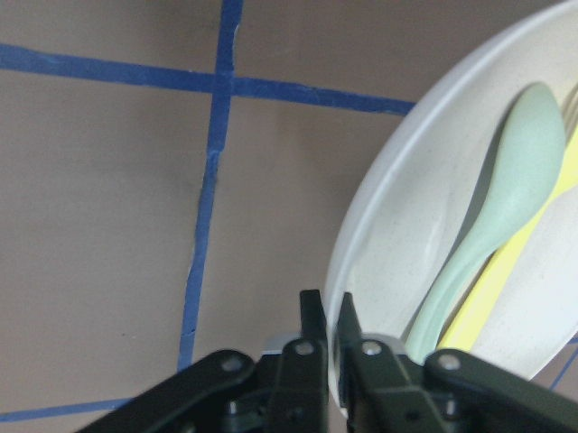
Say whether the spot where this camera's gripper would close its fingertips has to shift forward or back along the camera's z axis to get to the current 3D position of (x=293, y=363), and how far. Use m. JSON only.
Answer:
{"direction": "back", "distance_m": 0.054}

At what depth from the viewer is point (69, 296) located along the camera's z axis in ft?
0.84

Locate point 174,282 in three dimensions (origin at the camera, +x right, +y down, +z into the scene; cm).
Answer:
(-7.9, 4.4, 27.5)

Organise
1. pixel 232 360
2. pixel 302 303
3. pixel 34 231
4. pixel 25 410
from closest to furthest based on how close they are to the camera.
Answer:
pixel 232 360 < pixel 302 303 < pixel 34 231 < pixel 25 410

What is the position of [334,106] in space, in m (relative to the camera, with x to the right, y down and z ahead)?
(0.023, -0.064, 0.250)

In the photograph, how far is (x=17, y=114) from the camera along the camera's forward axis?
0.20 metres

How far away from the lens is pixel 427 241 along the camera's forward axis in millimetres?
181

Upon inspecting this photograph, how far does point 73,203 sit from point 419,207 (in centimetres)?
17.9

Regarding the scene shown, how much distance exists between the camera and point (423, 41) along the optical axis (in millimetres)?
248

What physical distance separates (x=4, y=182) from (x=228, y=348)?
18.7 centimetres

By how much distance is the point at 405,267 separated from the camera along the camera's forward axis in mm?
184

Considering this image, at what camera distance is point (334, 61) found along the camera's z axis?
0.776ft

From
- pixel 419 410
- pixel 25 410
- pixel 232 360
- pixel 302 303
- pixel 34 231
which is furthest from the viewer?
pixel 25 410

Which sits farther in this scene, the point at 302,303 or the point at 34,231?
the point at 34,231

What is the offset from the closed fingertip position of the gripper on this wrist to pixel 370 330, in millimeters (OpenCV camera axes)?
(23, 14, 35)

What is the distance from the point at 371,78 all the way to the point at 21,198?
0.664ft

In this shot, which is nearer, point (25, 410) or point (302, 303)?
point (302, 303)

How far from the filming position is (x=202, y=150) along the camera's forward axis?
23.7cm

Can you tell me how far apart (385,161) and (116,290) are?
19.9 cm

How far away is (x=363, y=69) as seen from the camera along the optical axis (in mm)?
244

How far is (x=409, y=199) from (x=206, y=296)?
0.575ft

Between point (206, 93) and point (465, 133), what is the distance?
0.434 ft

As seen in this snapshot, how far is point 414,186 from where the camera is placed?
0.526ft

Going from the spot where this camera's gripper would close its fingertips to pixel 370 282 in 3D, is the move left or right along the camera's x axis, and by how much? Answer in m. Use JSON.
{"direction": "right", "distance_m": 0.020}

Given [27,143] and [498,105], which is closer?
[498,105]

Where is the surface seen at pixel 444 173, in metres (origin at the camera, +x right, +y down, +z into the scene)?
(0.058, -0.016, 0.164)

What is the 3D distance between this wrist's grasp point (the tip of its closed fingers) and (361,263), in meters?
0.03
